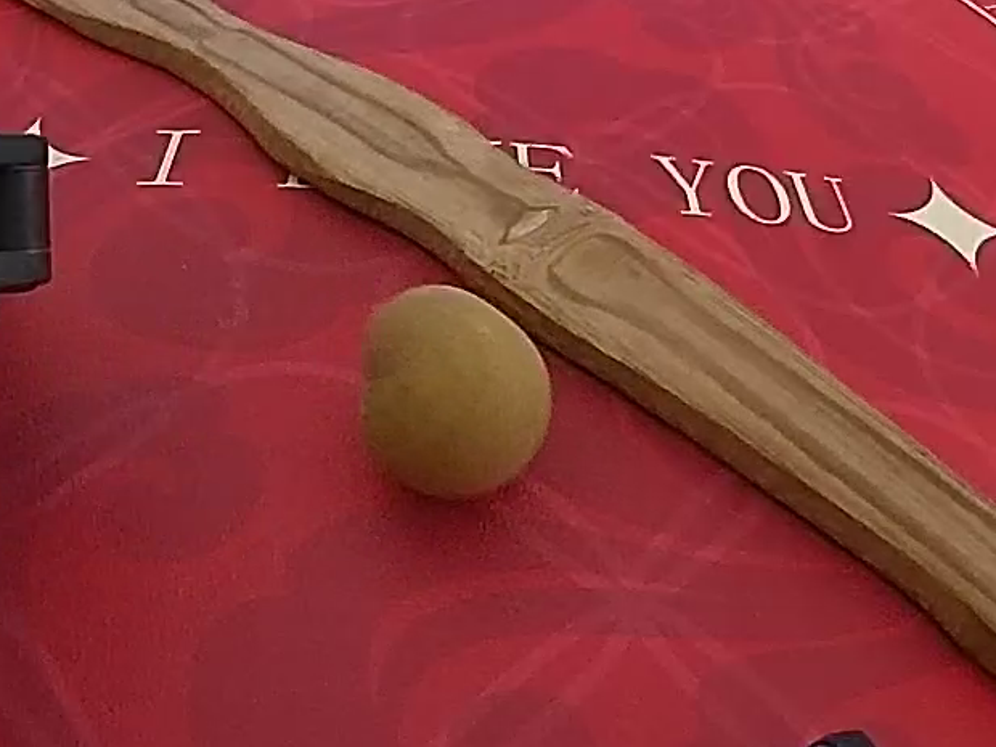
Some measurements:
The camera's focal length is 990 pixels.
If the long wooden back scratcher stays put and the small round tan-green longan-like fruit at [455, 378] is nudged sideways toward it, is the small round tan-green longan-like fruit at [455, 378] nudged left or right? right
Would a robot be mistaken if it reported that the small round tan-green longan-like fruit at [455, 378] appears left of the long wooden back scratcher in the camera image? no
